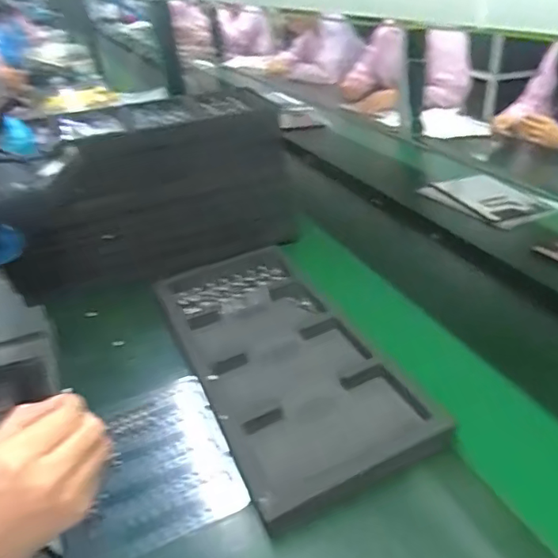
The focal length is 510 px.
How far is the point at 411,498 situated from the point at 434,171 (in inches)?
47.65

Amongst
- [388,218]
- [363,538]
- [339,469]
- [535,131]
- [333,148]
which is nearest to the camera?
[363,538]

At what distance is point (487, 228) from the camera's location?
1018mm

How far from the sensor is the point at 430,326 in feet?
2.40

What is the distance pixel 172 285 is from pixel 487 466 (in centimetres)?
56.0

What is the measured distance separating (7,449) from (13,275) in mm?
572

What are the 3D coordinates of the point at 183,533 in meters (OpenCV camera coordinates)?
(-0.092, 0.247, 0.497)

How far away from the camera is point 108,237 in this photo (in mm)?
890

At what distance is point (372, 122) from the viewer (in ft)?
6.12

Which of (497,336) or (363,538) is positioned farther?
(497,336)

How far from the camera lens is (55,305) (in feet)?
2.91

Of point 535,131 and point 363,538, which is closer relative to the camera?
point 363,538

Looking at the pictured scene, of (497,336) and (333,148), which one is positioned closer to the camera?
(497,336)

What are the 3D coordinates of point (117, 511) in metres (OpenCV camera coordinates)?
(-0.164, 0.238, 0.532)

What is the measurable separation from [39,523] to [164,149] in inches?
24.16

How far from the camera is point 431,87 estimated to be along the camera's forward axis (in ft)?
6.08

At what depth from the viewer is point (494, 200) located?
3.645ft

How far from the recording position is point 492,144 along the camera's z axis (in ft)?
4.84

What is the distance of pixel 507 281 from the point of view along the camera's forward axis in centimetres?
87.3

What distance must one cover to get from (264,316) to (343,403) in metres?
0.22

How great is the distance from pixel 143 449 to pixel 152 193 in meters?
0.44

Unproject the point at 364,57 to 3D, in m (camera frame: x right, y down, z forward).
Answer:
(0.395, -1.017, 2.335)

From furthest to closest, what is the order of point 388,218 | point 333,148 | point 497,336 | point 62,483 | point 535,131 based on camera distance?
point 333,148 > point 535,131 > point 388,218 > point 497,336 > point 62,483
